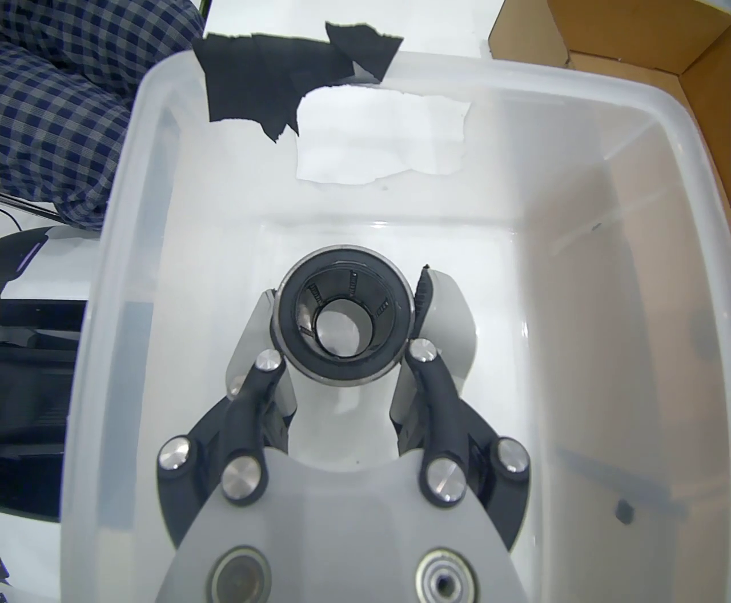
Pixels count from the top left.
Does the surface at (476, 453) or the surface at (313, 133) sit farther from the camera?
Answer: the surface at (313, 133)
Does the surface at (413, 325) or the surface at (63, 393) sit farther from the camera?
Answer: the surface at (63, 393)
distance from camera to the surface at (160, 222)? Roughly is fine.
Answer: approximately 9 cm
What is the distance between the camera and the surface at (354, 372)? Roughly is fine.
Answer: approximately 10 cm
What's the camera's distance to the surface at (623, 301)? Roughly is fine.
Answer: approximately 11 cm
